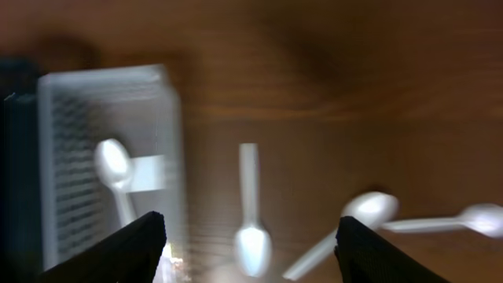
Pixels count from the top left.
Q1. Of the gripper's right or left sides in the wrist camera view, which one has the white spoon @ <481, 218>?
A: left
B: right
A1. B

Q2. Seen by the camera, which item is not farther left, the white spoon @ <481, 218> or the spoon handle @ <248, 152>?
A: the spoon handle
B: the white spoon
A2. B

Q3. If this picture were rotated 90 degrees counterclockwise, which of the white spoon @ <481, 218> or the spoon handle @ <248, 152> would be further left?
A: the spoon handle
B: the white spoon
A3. A

